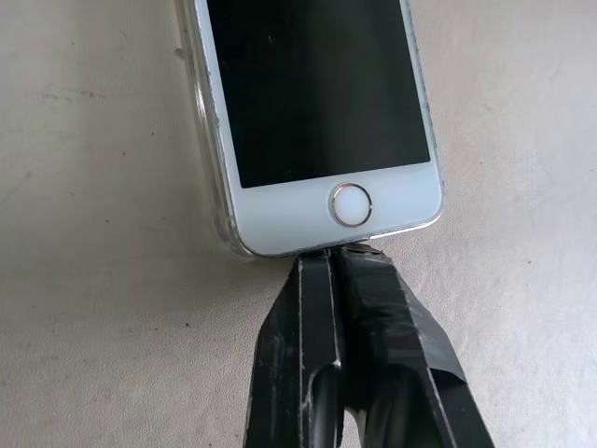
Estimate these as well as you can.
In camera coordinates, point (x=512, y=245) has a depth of 0.130m.
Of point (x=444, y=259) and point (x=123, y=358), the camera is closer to point (x=123, y=358).
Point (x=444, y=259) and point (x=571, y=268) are 0.063m apart.
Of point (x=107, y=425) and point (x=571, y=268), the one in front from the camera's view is point (x=107, y=425).
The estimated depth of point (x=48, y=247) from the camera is 0.079m.
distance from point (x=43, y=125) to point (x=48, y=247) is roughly 0.027m
